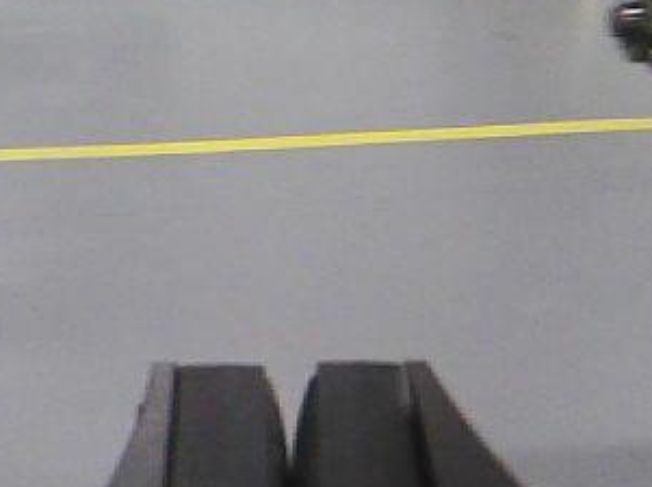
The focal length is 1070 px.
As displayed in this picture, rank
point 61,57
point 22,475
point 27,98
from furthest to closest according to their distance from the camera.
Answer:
1. point 61,57
2. point 27,98
3. point 22,475

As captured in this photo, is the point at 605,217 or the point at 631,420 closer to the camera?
the point at 631,420

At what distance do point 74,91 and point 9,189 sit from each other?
0.489 metres

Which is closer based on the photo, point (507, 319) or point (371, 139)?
point (507, 319)

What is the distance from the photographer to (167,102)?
2.438 meters

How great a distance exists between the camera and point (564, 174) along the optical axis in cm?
212.1

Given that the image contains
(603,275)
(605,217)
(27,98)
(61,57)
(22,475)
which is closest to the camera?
(22,475)

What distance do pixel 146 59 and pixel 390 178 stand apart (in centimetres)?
88.3

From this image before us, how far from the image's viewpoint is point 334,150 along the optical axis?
222.2 cm

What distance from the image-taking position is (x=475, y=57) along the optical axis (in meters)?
2.663

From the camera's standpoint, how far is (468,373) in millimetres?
1596

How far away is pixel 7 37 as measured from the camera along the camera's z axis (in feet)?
9.287

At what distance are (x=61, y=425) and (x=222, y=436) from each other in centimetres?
143.0

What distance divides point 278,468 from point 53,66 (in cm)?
265.7

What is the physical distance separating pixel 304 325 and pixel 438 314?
0.704 ft

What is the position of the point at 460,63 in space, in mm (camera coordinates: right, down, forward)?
(332, -445, 2622)

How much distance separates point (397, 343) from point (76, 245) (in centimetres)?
62.4

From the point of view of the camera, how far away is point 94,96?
8.134 feet

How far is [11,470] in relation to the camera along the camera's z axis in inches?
56.07

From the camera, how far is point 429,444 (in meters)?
0.129

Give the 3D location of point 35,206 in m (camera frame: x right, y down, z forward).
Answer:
(-0.553, -0.071, 2.028)

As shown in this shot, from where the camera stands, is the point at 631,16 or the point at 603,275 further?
the point at 603,275

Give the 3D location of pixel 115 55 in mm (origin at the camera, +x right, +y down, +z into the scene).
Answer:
(-541, -486, 2710)
